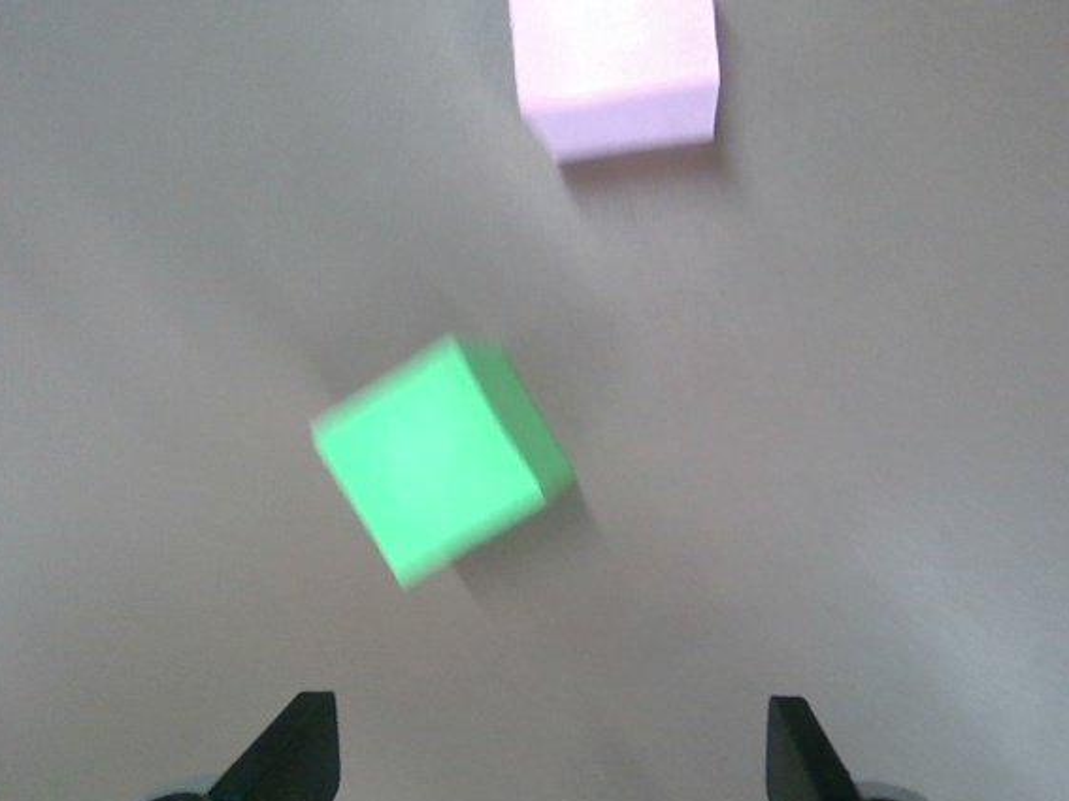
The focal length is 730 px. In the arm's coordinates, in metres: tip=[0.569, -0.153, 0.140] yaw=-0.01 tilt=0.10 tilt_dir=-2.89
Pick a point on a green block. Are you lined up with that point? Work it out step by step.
Green block: at (444, 453)
Spot straight below the gripper: (608, 567)
Offset right in the image ≈ -0.050 m
Offset up in the image ≈ 0.056 m
Image right, in the arm's axes = (cos(yaw), sin(yaw)) = (cos(-0.01), sin(-0.01)) = (1.000, -0.010)
Image up, in the arm's axes = (-sin(yaw), cos(yaw)) = (0.010, 1.000)
Move = offset right × image right + offset up × image up = -0.050 × (1.000, -0.010) + 0.056 × (0.010, 1.000) = (-0.049, 0.057) m
New position = tip + move = (0.569, -0.153) + (-0.049, 0.057) = (0.520, -0.096) m
Length of the move = √((-0.049)² + 0.057²) = 0.075 m
Lined up (within 0.02 m)? 0.075 ≥ 0.02, so no
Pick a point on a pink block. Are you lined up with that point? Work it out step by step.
Pink block: at (619, 76)
Spot straight below the gripper: (608, 567)
Offset right in the image ≈ 0.011 m
Offset up in the image ≈ 0.172 m
Image right, in the arm's axes = (cos(yaw), sin(yaw)) = (cos(-0.01), sin(-0.01)) = (1.000, -0.010)
Image up, in the arm's axes = (-sin(yaw), cos(yaw)) = (0.010, 1.000)
Move = offset right × image right + offset up × image up = 0.011 × (1.000, -0.010) + 0.172 × (0.010, 1.000) = (0.013, 0.172) m
New position = tip + move = (0.569, -0.153) + (0.013, 0.172) = (0.582, 0.019) m
Length of the move = √(0.013² + 0.172²) = 0.172 m
Lined up (within 0.02 m)? 0.172 ≥ 0.02, so no
